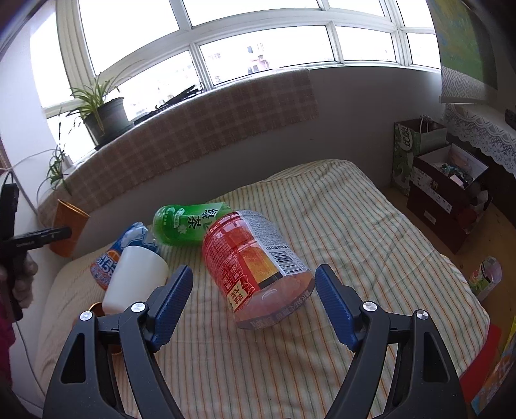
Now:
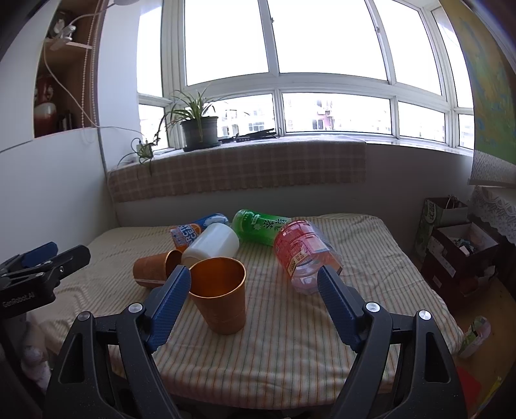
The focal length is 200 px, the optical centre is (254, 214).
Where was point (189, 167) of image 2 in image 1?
[102, 169]
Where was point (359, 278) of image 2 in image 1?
[346, 275]
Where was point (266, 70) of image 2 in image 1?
[176, 28]
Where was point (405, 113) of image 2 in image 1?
[346, 37]
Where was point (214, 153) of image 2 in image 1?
[121, 142]
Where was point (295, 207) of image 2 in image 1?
[237, 171]
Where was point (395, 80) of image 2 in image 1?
[329, 5]
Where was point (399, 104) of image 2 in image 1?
[337, 28]
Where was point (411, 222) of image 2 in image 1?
[383, 152]
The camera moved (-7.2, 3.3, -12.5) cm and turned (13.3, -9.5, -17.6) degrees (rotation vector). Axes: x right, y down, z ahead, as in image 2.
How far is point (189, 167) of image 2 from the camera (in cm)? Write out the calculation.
Same point in image 1: (102, 169)
Lens distortion: too large to triangulate
Estimated depth ~ 58.8 cm
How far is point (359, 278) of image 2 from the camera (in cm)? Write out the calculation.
Same point in image 1: (346, 275)
Lens distortion: too large to triangulate
Estimated depth ~ 27.5 cm
